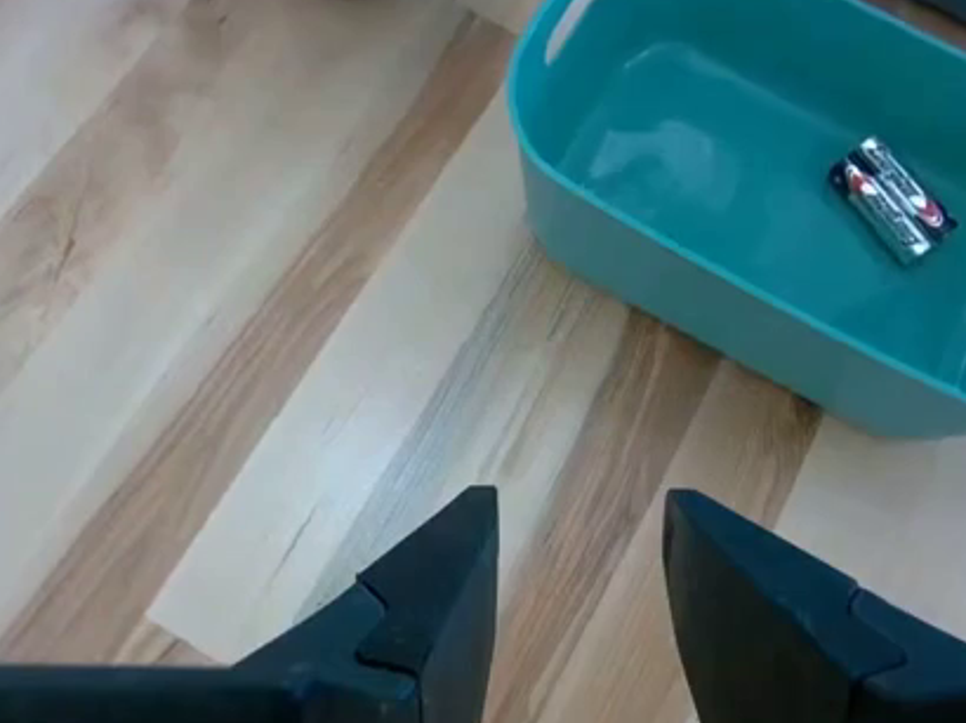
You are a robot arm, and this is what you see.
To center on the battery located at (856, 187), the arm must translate right.
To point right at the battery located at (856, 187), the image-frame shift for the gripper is up.
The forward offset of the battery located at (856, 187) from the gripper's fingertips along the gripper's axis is 21 centimetres.
